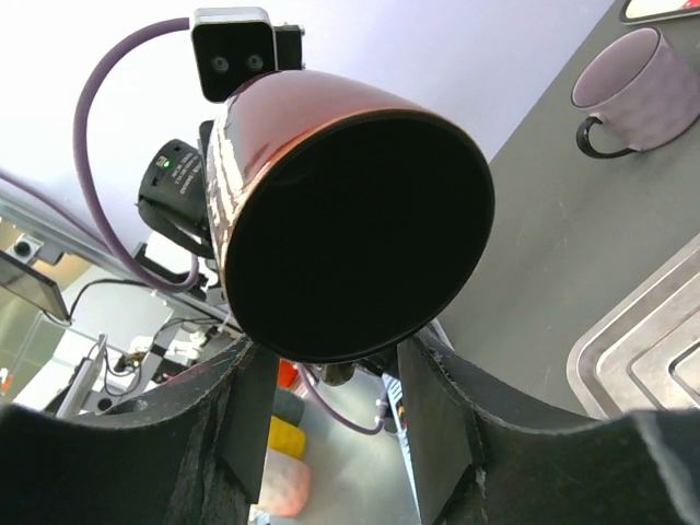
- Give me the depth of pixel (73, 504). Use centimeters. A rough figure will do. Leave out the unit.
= 4
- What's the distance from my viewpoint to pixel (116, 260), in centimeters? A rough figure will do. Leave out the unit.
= 76
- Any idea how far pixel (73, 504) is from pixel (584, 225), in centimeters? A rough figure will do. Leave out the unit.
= 51
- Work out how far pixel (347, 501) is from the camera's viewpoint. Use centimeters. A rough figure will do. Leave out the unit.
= 57
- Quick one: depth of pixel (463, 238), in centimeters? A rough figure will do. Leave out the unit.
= 11
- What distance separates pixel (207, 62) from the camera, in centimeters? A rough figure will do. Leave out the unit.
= 22
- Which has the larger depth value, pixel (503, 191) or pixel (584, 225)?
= pixel (503, 191)
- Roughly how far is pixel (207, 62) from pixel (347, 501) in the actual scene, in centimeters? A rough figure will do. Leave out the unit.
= 55
